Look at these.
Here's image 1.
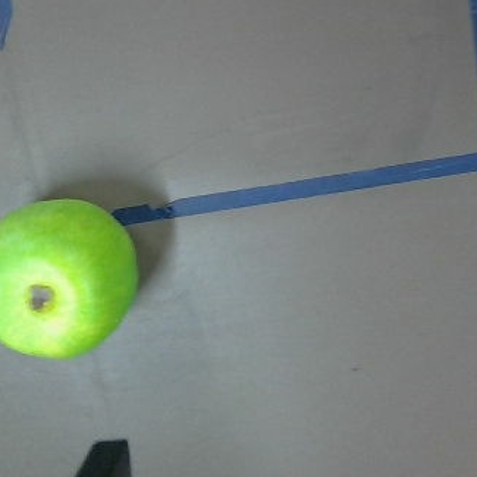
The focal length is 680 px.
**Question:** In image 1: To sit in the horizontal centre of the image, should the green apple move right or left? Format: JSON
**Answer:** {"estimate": "right"}

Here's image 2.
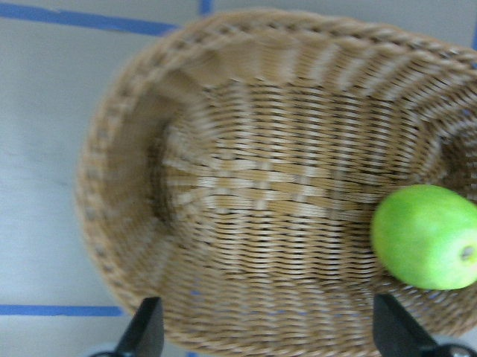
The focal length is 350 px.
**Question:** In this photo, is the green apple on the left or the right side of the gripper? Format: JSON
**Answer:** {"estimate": "right"}

